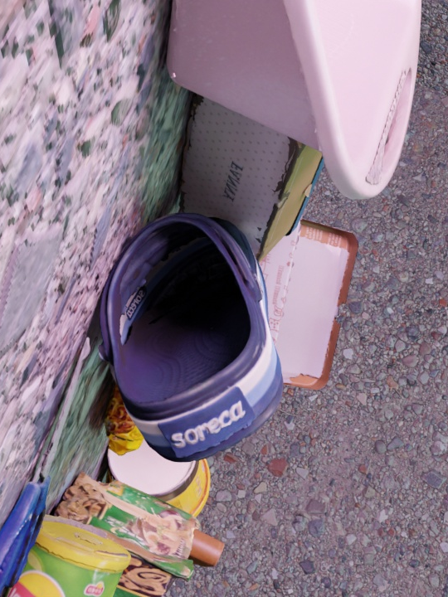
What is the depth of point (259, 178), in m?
0.514
